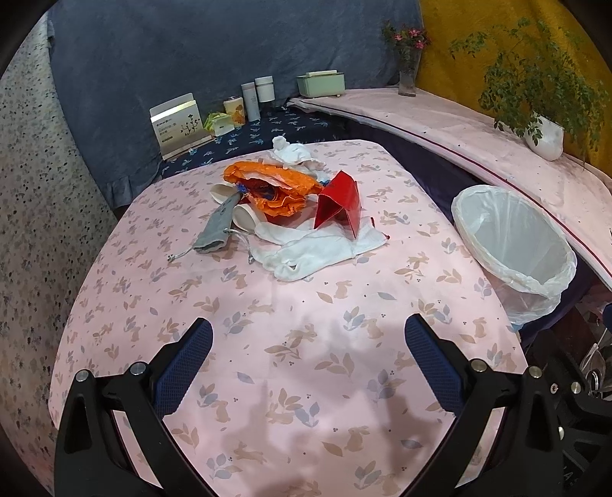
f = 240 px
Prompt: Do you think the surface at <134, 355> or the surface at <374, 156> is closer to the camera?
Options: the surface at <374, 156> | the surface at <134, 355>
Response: the surface at <134, 355>

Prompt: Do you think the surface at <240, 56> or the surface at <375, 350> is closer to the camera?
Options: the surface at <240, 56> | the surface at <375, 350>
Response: the surface at <375, 350>

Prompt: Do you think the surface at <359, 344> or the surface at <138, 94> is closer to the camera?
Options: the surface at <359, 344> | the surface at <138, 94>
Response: the surface at <359, 344>

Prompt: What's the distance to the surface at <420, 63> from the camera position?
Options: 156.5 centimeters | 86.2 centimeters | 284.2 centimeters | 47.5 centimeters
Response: 86.2 centimeters

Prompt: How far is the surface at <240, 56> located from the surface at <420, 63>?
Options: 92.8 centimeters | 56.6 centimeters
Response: 92.8 centimeters

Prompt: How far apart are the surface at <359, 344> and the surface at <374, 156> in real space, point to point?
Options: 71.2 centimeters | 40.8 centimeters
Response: 40.8 centimeters

